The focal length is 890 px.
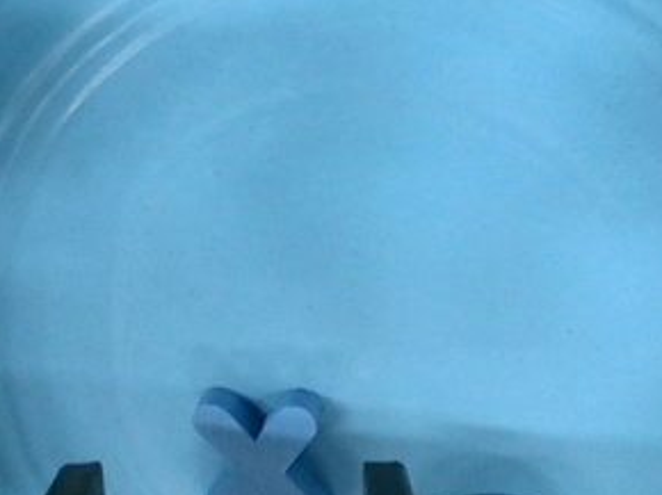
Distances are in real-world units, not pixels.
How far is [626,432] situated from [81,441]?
0.382ft

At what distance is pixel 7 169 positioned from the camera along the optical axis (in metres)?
0.18

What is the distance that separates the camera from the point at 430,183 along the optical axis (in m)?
0.17

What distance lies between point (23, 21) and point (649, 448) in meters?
0.15

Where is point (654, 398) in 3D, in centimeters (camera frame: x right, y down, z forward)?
(6.3, 2.9, 17.9)

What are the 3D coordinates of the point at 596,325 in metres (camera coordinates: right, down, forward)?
(0.052, 0.015, 0.176)

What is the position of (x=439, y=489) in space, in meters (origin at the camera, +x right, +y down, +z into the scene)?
(0.023, 0.051, 0.192)

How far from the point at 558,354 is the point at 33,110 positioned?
115 millimetres

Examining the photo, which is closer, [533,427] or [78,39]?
[78,39]

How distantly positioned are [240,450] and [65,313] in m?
0.05

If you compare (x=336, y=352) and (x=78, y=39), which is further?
(x=336, y=352)

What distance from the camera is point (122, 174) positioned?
180mm

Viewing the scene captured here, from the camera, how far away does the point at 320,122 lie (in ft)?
0.56

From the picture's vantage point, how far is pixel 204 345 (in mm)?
191

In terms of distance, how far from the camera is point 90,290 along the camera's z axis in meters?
0.19

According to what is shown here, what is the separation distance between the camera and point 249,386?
19.2cm

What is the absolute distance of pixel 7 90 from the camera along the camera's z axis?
167 mm

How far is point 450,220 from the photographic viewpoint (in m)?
0.17

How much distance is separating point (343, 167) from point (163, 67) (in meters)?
0.04

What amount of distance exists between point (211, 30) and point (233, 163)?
0.088 ft
